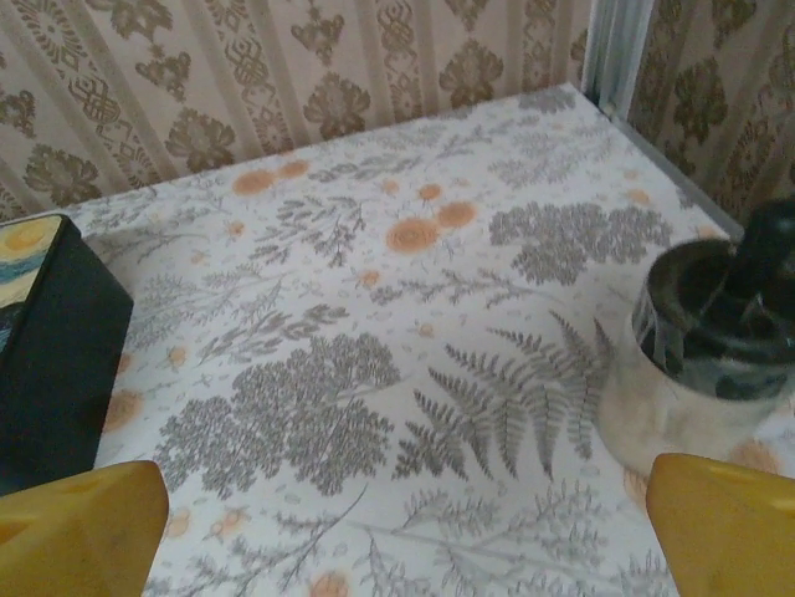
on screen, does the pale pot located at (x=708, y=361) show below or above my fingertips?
above
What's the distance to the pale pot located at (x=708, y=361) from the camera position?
0.167m
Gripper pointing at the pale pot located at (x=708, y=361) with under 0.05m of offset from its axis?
no
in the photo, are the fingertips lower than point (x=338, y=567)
no
